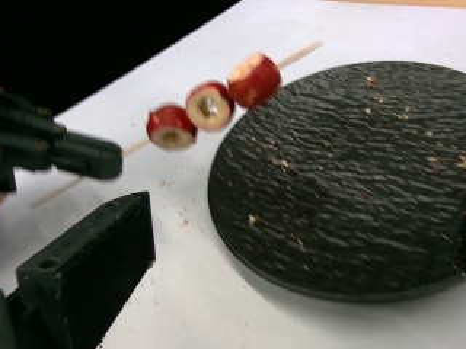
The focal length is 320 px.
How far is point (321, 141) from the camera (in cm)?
24.3
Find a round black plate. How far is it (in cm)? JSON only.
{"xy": [347, 165], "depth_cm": 22.1}
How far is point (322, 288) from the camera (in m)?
0.156
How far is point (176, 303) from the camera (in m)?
0.199
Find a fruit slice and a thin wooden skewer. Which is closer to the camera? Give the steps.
Fruit slice: pixel (210, 103), depth ≈ 18.3 cm
Thin wooden skewer: pixel (300, 54), depth ≈ 36.7 cm
Depths: 18.3 < 36.7
Answer: fruit slice
